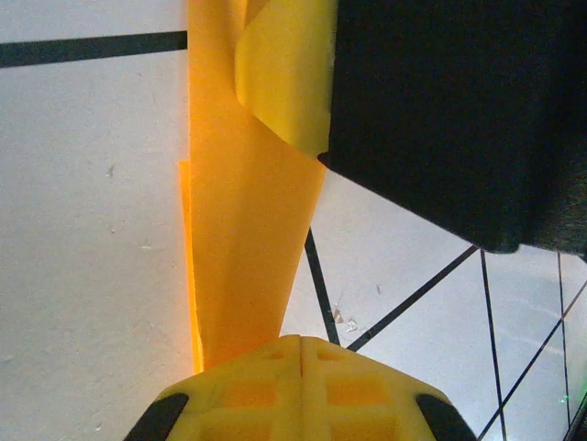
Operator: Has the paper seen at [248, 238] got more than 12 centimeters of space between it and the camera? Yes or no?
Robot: No.
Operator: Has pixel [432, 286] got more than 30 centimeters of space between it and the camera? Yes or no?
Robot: No.
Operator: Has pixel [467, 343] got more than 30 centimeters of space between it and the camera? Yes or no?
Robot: No.
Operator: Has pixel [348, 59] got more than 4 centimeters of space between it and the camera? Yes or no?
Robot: Yes.
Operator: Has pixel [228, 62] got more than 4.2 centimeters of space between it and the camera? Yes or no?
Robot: Yes.
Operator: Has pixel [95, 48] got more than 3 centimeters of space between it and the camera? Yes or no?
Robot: Yes.
